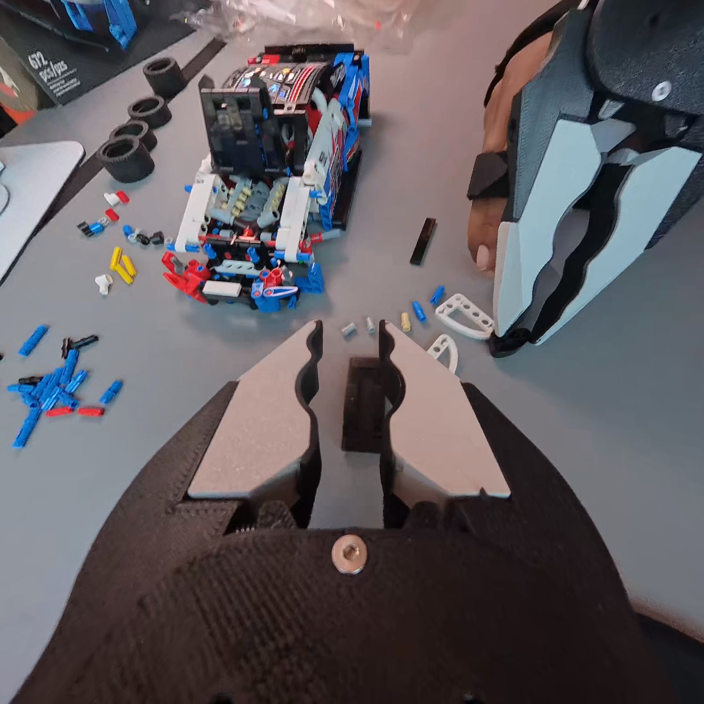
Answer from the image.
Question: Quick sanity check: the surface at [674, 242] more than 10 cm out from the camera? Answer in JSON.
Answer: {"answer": true}

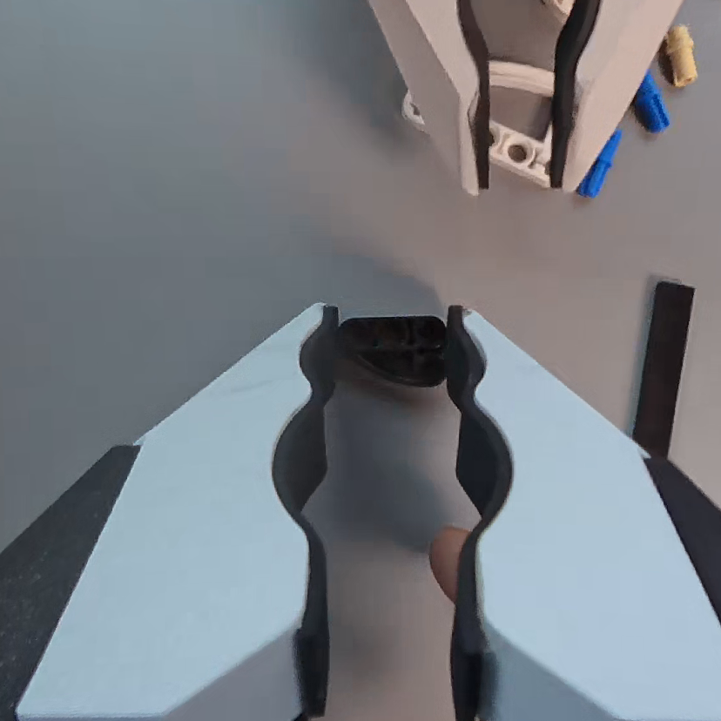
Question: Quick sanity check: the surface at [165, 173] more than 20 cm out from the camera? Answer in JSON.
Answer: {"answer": false}

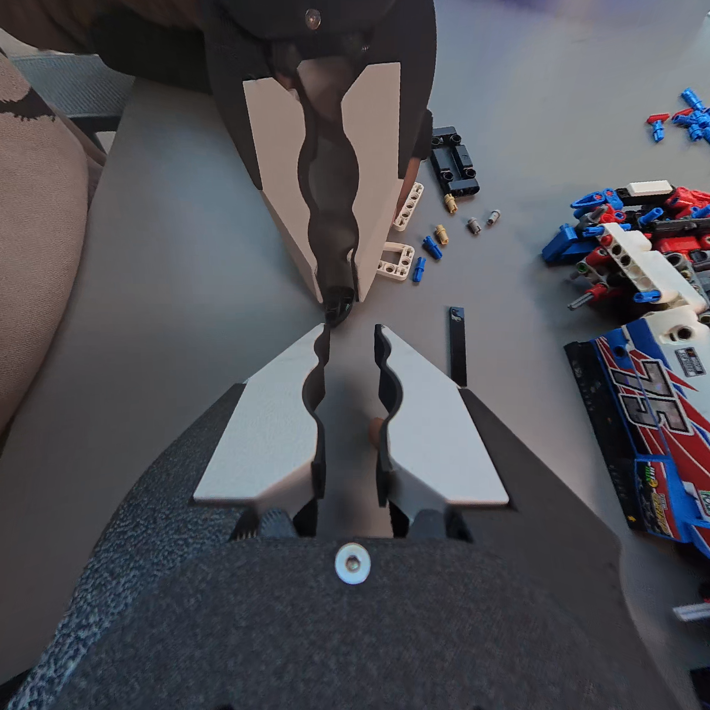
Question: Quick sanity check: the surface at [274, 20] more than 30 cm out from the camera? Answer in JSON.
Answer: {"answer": false}

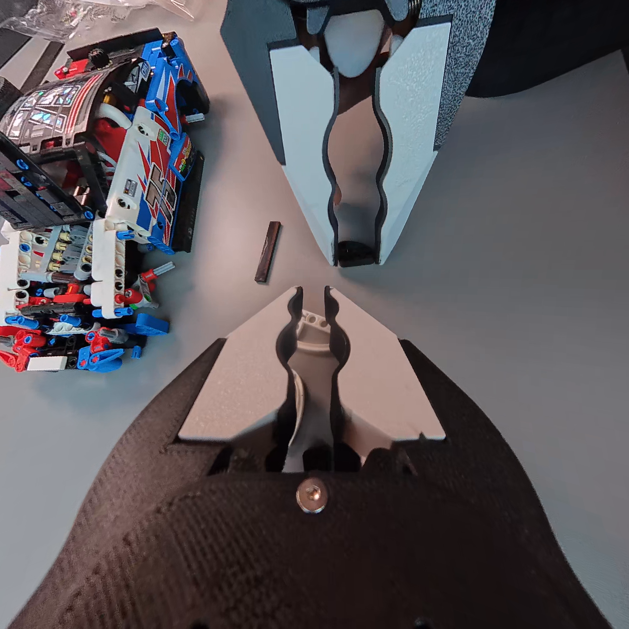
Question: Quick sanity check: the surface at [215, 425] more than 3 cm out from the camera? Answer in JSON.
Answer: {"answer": true}

